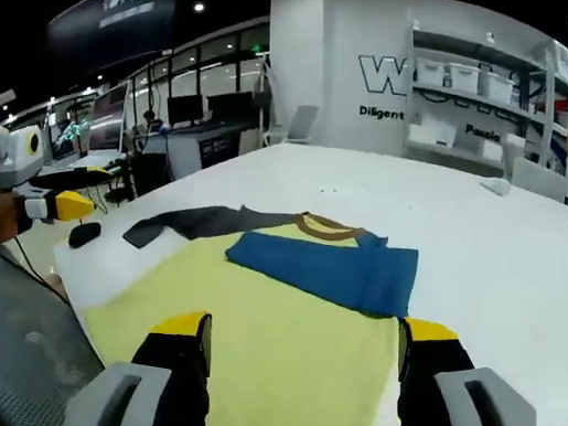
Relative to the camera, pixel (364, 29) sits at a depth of 1961 millimeters.
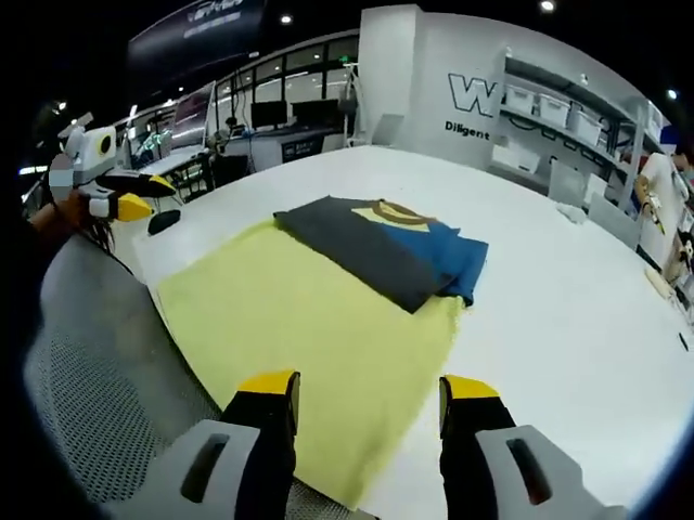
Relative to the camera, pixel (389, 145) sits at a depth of 2017 millimeters.
